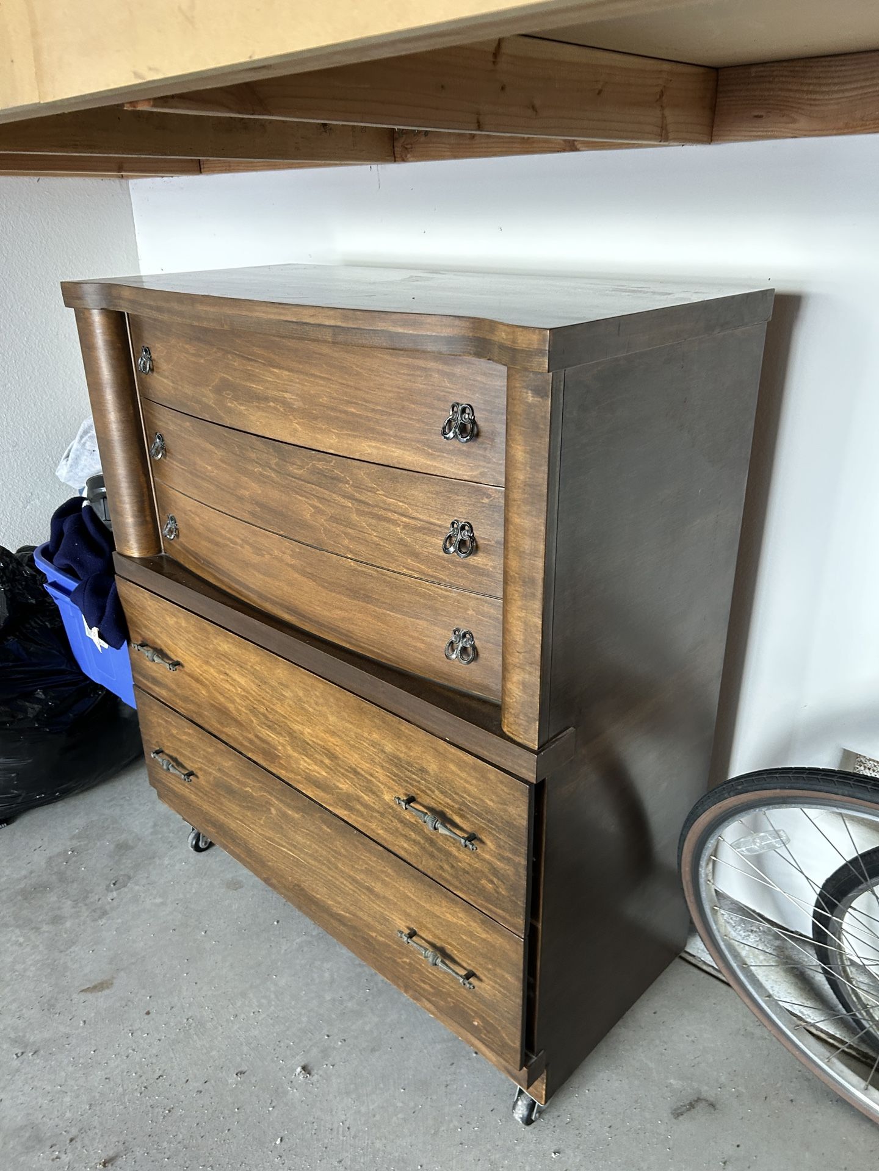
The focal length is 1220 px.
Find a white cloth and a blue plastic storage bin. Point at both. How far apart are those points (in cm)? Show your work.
White cloth: pixel (80, 458), depth ~ 256.0 cm
Blue plastic storage bin: pixel (87, 638), depth ~ 233.7 cm
Offset across the image ~ 37.9 cm
Depth offset = 256.0 - 233.7 = 22.3 cm
Straight-line distance = sqrt(offset across the image**2 + depth offset**2) = sqrt(37.9**2 + 22.3**2) = 44.0 cm
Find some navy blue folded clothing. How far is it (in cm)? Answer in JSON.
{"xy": [88, 567], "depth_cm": 223.3}
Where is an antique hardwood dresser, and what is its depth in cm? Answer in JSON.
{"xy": [434, 612], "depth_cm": 155.9}
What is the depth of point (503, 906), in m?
1.577
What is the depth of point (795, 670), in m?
1.806
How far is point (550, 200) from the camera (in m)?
1.834
